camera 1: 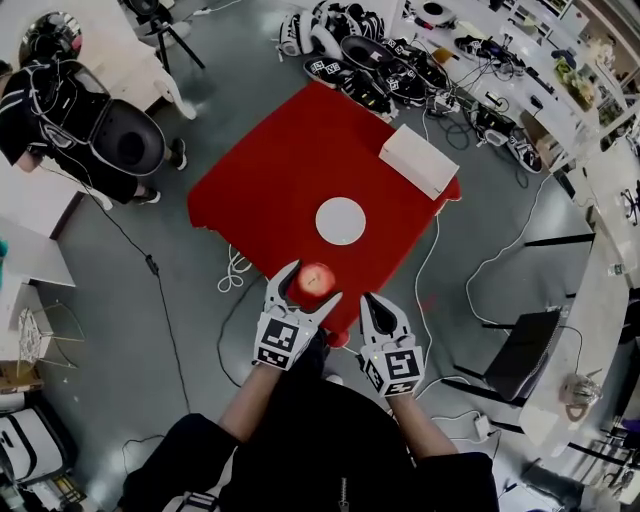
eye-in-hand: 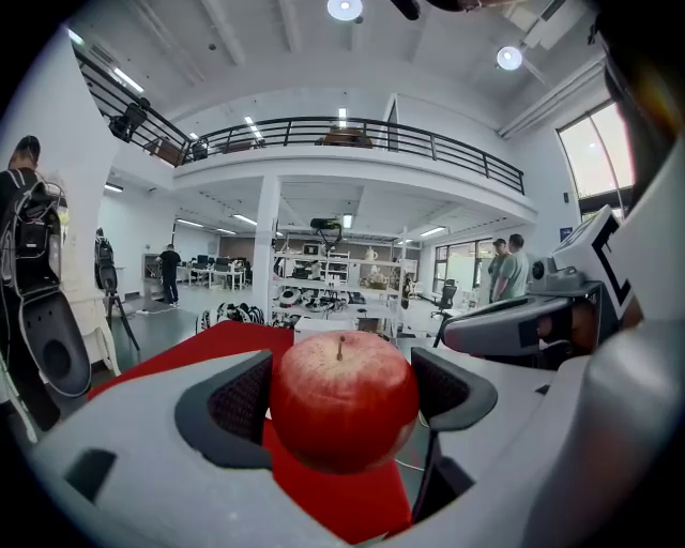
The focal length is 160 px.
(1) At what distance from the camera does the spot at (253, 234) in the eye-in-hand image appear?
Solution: ~590 centimetres
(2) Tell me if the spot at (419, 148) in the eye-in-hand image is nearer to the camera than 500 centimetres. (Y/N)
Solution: Y
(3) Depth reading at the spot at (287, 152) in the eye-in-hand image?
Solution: ~206 centimetres
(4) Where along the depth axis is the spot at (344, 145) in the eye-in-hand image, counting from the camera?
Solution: ~235 centimetres
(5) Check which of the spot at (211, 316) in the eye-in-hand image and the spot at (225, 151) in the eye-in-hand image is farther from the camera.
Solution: the spot at (225, 151) in the eye-in-hand image
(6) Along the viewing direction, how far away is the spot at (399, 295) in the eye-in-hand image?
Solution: ~235 centimetres
